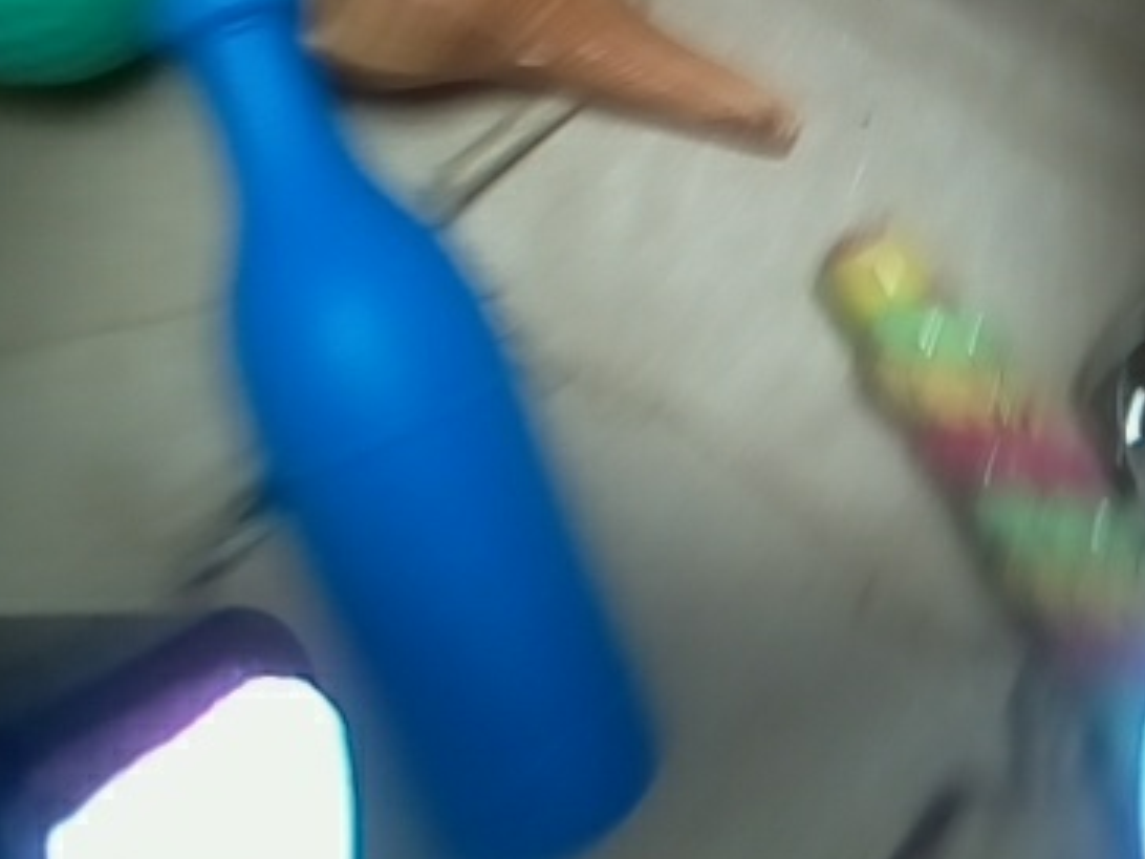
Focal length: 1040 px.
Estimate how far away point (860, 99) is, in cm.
15.3
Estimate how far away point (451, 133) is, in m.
0.148
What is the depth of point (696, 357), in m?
0.150
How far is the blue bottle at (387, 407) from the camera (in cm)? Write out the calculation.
Real size ≈ 3.0 cm
Edges: (264, 458), (506, 359)
Size in the image = √((506 - 264)² + (458 - 359)²) = 261 px
Depth = focal length · real size / size in the image = 1040 · 3.0 / 261 = 12.0 cm
